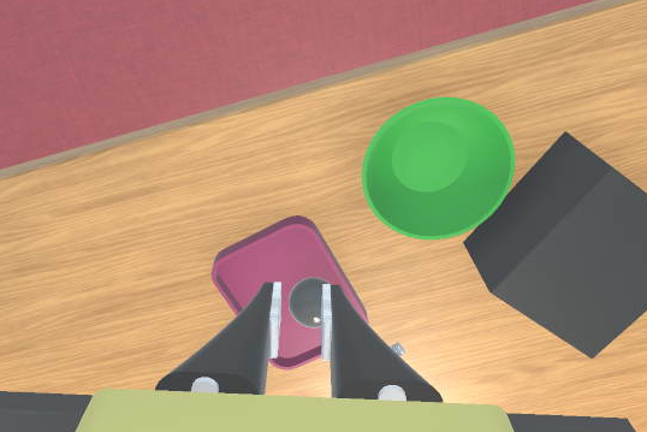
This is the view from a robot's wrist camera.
The Euclidean distance from the gripper fingertips to the ball is 31.3cm.
Seen from the wrist camera, the bowl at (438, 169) is offset from the fingertips by 9.7cm right.
The estimated depth of the bowl from the camera is 46.3cm.
Projected onto the approach axis, the distance from the fingertips to the tray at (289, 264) comes to 30.3cm.
In the left-right direction, the box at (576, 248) is displaced from the claw by 17.9cm right.
The lateral shift required before the jaws line up with the tray is 1.4cm left.
